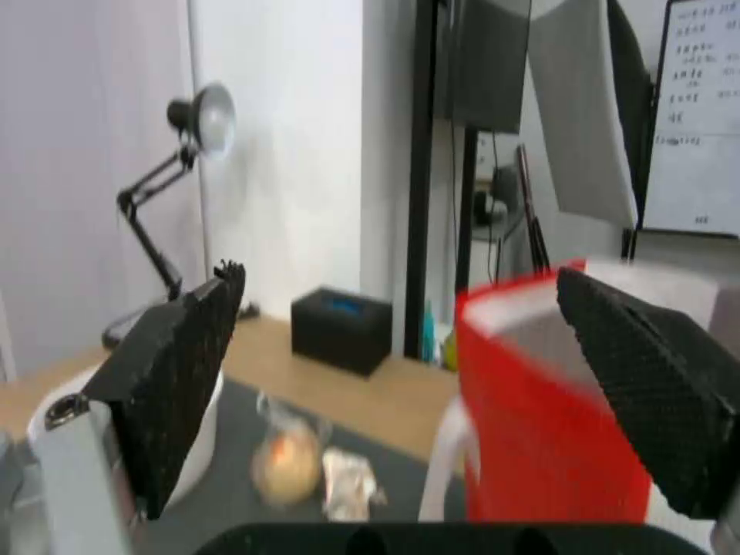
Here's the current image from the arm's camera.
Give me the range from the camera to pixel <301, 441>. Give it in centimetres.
around 52.1 centimetres

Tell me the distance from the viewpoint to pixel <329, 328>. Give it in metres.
around 0.791 metres

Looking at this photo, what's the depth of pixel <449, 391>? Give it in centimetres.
around 75.3 centimetres

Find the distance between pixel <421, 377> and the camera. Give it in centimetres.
around 79.7 centimetres

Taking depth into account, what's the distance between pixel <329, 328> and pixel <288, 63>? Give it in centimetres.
around 48.5 centimetres

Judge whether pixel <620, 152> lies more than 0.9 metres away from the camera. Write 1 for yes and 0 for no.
1

